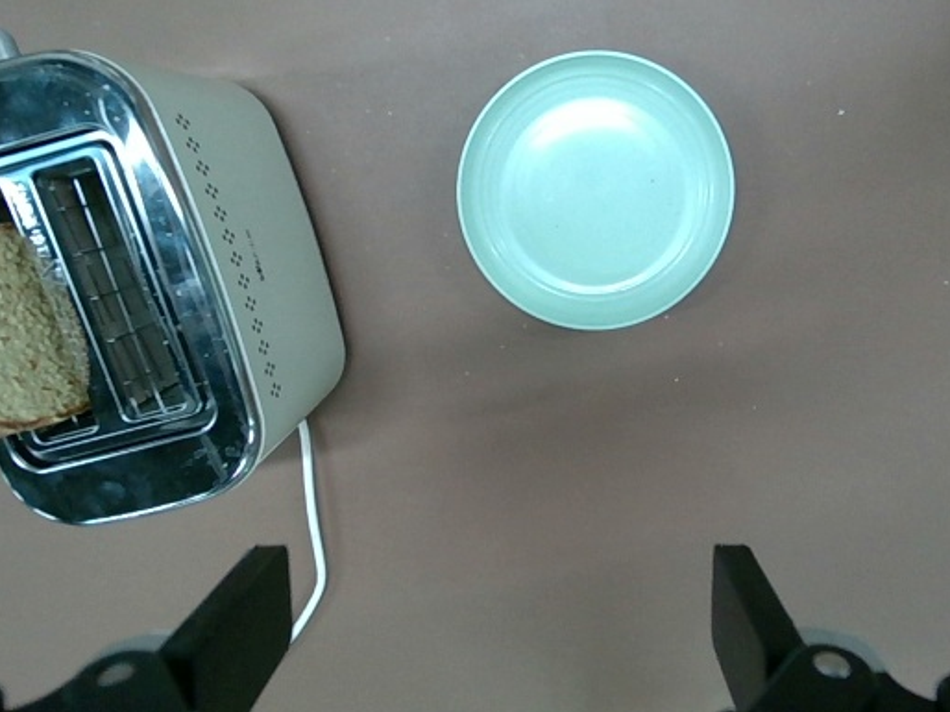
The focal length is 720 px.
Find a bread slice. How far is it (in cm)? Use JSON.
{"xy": [19, 350], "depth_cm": 36.9}
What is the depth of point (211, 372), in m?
0.380
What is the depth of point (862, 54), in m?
0.515
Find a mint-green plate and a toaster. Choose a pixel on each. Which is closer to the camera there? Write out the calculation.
Mint-green plate: at (594, 178), depth ≈ 52.9 cm
Toaster: at (146, 180), depth ≈ 36.0 cm
Depths: 36.0 < 52.9
Answer: toaster
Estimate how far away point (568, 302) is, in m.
0.540
